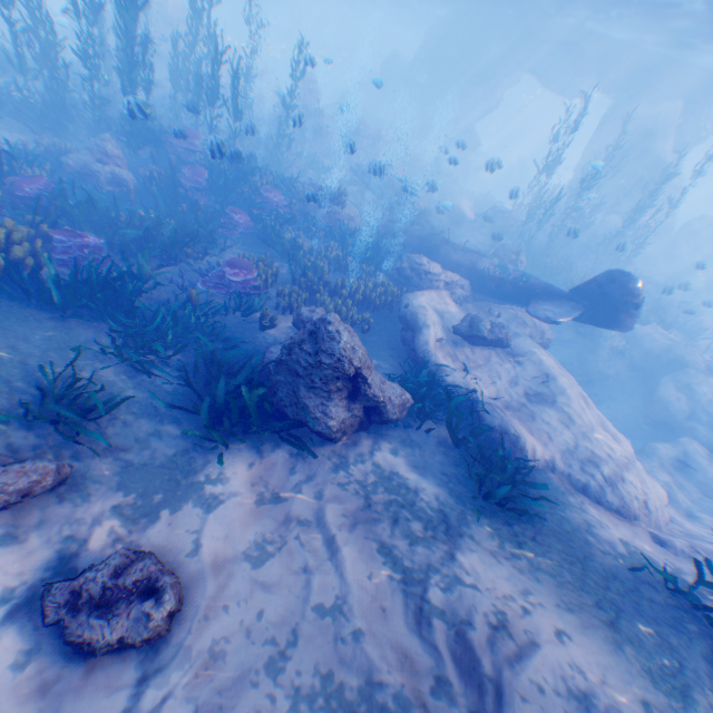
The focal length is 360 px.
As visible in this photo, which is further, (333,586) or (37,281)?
(37,281)

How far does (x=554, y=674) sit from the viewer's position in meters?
3.57

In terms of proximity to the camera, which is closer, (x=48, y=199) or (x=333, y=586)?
(x=333, y=586)

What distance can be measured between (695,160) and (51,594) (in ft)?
346

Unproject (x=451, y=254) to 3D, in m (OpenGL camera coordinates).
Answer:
(3.74, 4.00, -13.98)

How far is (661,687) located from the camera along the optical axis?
362 centimetres

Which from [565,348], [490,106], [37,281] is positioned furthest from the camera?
[490,106]

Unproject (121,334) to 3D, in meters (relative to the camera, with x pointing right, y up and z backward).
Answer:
(-4.64, 0.43, -7.05)

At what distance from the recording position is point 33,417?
4812 mm

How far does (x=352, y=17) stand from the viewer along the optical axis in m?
62.8

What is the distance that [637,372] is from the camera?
57.4 feet

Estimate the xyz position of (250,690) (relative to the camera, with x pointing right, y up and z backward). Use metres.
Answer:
(-1.03, -3.22, -3.44)

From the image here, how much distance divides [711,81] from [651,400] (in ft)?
80.9

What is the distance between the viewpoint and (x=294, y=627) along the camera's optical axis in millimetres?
3914

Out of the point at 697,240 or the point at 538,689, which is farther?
the point at 697,240

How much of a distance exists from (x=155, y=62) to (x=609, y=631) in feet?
115

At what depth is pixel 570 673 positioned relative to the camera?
3.60 meters

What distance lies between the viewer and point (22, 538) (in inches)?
164

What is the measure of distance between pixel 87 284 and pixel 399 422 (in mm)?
6906

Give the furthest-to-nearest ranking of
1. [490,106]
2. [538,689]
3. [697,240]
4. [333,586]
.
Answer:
[490,106] > [697,240] > [333,586] > [538,689]

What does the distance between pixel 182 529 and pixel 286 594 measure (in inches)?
68.6

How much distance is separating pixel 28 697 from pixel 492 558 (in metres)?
5.17

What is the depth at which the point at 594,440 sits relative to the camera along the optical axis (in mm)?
8359
